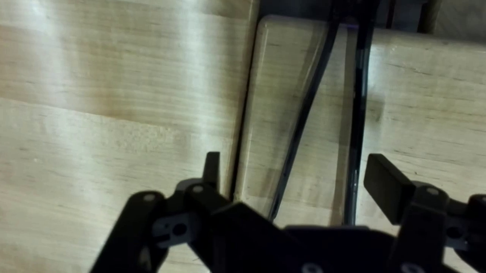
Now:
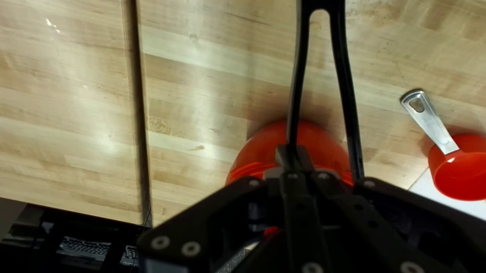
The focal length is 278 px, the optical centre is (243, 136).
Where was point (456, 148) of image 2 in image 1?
out of view
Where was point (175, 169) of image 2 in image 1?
out of view
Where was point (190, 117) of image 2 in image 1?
out of view
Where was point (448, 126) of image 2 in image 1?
out of view
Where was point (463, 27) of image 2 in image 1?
out of view
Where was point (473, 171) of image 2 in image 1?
out of view
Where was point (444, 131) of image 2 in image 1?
out of view
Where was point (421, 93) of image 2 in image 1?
out of view
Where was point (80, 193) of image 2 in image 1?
out of view
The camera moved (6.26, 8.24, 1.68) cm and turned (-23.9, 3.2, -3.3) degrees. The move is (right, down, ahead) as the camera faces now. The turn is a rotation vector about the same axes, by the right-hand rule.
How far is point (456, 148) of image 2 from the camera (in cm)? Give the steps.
Match in image 1: out of view, so can't triangulate
Depth ≈ 25.7 cm
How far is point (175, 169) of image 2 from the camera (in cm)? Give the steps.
Match in image 1: out of view, so can't triangulate
Depth ≈ 38.3 cm
